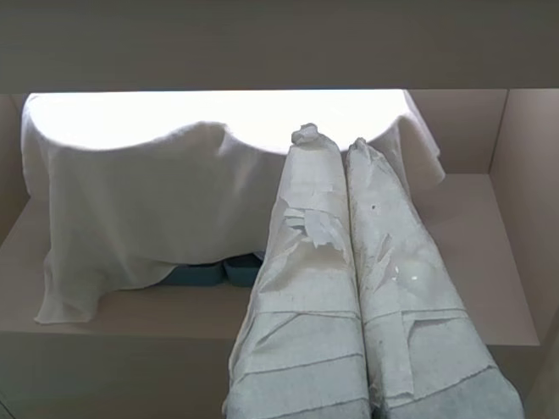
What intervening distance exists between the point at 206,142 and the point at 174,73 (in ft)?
0.697

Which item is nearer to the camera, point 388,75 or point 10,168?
point 388,75

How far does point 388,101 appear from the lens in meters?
0.688

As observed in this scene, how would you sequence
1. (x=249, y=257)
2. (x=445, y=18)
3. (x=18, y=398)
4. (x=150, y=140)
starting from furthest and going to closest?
1. (x=18, y=398)
2. (x=249, y=257)
3. (x=150, y=140)
4. (x=445, y=18)

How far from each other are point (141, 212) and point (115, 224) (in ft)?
0.135

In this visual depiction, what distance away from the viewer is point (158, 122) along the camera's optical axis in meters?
0.688

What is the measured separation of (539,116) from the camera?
71.1 centimetres

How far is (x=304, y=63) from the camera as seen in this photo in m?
0.448

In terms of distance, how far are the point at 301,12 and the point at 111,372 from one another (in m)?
0.648

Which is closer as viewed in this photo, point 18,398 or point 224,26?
point 224,26

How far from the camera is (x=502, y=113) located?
0.869 meters

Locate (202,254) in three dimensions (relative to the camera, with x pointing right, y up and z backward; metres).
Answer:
(-0.106, -0.061, -0.763)

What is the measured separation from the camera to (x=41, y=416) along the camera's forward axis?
3.207ft

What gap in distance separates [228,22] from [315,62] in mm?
77

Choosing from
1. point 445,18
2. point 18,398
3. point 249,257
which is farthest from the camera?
point 18,398

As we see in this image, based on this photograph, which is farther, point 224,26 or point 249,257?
point 249,257

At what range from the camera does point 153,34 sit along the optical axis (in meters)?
0.438

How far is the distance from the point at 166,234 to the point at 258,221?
132 mm

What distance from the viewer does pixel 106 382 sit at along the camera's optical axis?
0.870 metres

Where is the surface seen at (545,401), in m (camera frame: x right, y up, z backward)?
(0.540, -0.389, -1.098)

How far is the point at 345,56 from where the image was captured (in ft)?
1.449

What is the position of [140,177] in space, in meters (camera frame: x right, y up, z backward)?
(-0.174, 0.041, -0.693)

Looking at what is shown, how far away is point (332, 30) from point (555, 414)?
39.20 inches
